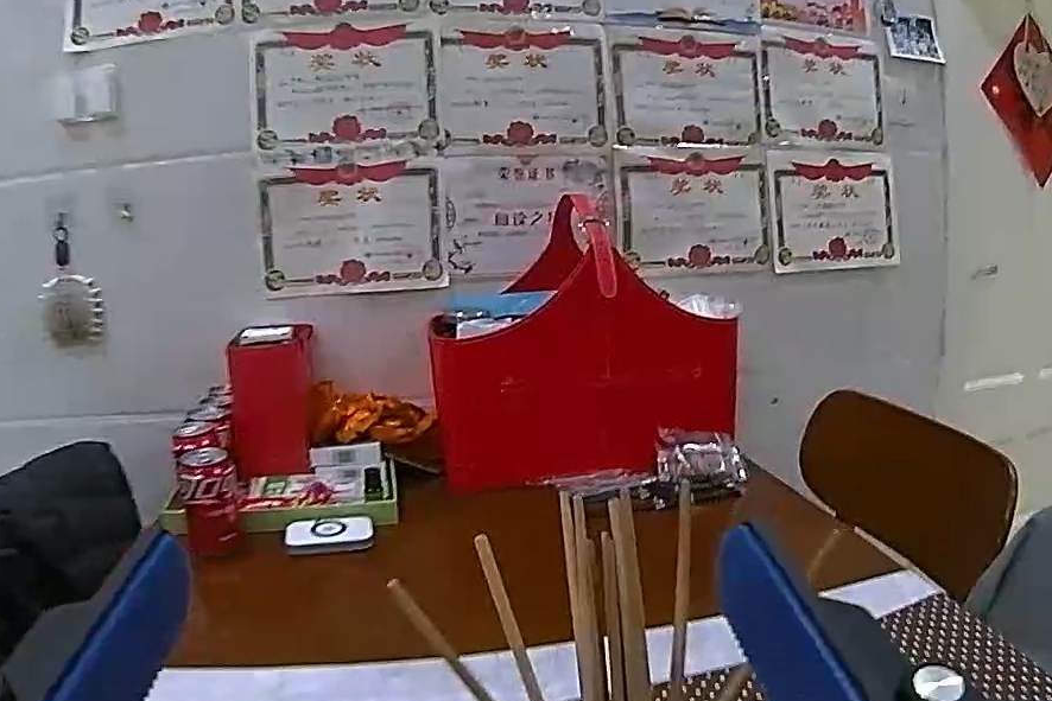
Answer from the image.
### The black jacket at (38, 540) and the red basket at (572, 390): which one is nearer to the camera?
The black jacket.

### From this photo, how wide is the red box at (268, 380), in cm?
10.8 cm.

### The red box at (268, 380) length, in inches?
7.1 in.

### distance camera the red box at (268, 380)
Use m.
0.954 m.

